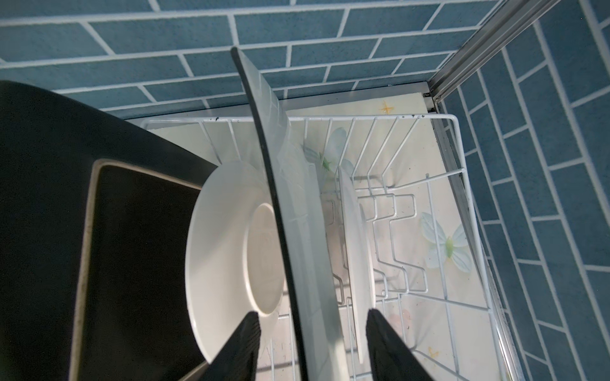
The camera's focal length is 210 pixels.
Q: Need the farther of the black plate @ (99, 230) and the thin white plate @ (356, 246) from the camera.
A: thin white plate
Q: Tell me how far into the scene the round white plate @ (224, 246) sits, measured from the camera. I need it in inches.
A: 6.0
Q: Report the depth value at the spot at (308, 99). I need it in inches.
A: 14.6
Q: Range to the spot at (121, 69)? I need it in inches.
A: 9.5
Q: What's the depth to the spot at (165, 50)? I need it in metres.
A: 0.232
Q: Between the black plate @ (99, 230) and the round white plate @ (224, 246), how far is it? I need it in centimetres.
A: 6.7
